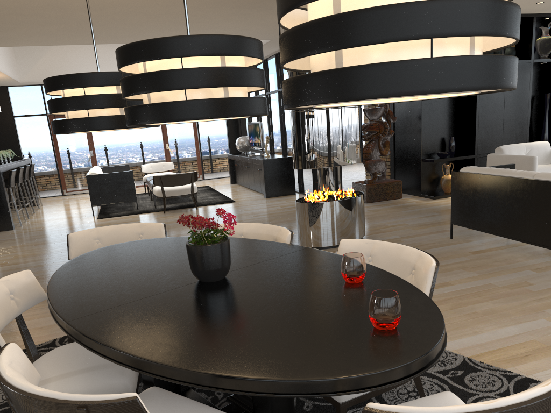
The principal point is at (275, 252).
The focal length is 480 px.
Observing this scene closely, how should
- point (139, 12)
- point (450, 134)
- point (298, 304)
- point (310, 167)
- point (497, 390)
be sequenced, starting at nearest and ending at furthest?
1. point (298, 304)
2. point (497, 390)
3. point (310, 167)
4. point (139, 12)
5. point (450, 134)

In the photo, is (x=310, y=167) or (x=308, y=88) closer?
(x=308, y=88)

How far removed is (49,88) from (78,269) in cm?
87

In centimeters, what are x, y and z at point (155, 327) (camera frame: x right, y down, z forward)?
(-40, 25, 157)

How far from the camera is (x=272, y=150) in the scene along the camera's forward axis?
1089 centimetres

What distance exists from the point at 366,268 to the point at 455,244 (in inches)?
135

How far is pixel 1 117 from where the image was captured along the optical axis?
1141cm

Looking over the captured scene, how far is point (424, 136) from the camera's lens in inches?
305

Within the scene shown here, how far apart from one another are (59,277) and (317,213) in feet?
10.8

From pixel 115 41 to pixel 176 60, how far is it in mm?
6348

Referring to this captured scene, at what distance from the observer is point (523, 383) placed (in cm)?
242

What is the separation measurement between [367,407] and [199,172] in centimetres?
1267

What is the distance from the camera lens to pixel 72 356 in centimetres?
214

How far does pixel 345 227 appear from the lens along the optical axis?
5.25 meters

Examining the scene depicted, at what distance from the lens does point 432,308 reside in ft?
5.05

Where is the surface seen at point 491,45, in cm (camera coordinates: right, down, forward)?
(54, -51, 118)

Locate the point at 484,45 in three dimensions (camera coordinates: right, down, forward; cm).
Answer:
(53, -52, 120)

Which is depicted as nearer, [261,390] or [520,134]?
[261,390]

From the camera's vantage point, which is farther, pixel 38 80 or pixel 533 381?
pixel 38 80

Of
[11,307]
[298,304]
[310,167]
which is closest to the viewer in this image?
[298,304]

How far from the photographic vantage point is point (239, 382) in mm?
1216

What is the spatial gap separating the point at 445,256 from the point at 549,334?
5.87 feet

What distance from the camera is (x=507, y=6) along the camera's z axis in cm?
92
